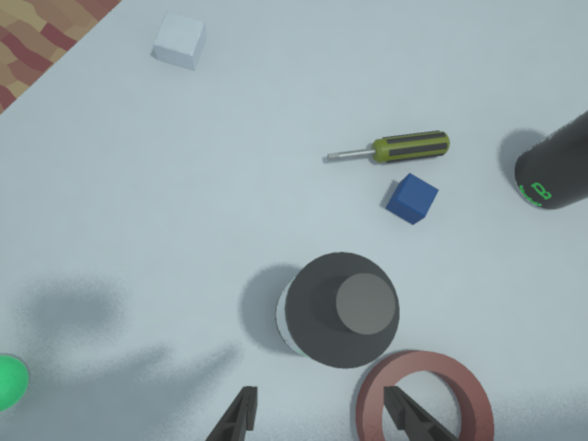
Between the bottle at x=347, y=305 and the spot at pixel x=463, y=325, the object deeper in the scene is the spot at pixel x=463, y=325.
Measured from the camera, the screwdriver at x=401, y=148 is 394 millimeters away.
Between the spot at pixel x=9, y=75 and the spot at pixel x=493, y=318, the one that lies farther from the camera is the spot at pixel x=9, y=75.
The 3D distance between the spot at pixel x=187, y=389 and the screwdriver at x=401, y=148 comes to 277 millimeters.
